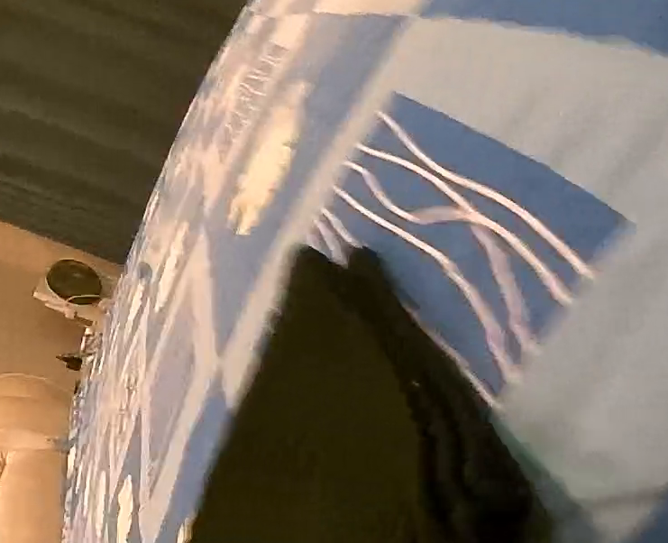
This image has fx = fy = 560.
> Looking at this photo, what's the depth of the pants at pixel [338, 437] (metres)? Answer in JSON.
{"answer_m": 0.167}
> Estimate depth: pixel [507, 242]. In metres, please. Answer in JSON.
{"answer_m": 0.131}
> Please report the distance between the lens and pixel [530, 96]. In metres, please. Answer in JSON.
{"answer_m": 0.145}
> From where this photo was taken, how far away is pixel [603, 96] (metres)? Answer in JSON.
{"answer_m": 0.119}
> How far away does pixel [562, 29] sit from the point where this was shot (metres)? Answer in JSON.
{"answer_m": 0.144}
